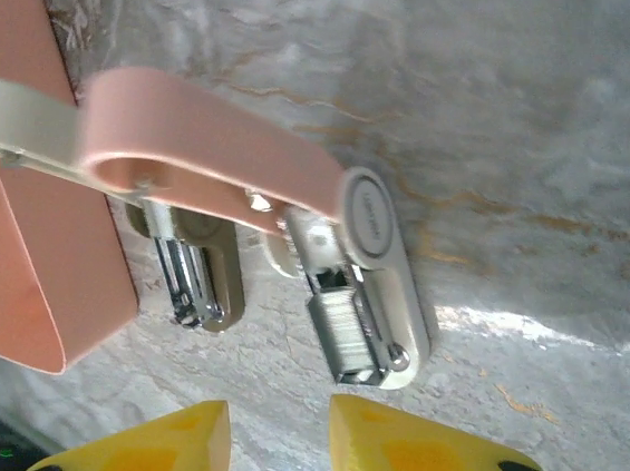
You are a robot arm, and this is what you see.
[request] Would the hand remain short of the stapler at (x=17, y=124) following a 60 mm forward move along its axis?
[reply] no
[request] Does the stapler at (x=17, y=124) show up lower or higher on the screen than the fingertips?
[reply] higher
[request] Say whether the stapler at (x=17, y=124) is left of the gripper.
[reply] yes
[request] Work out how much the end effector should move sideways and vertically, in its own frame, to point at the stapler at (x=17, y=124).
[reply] left: 61 mm / up: 56 mm
